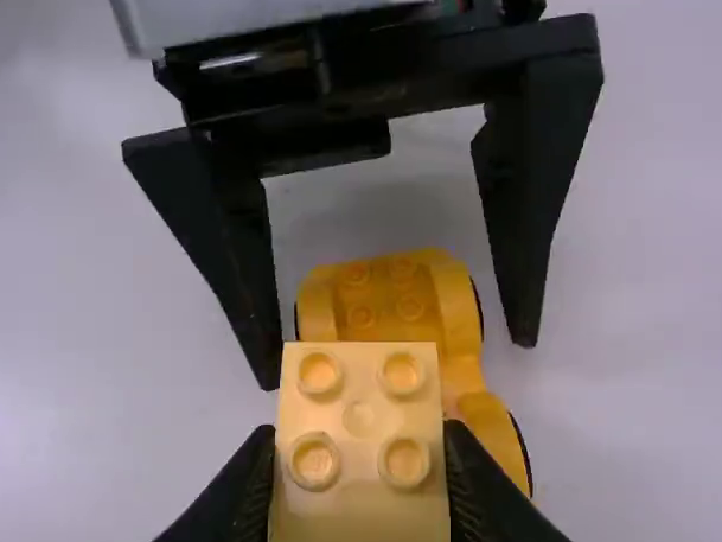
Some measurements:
| the point at (256, 375) depth | 142 mm |
| the point at (134, 76) depth | 272 mm |
| the point at (696, 191) depth | 193 mm |
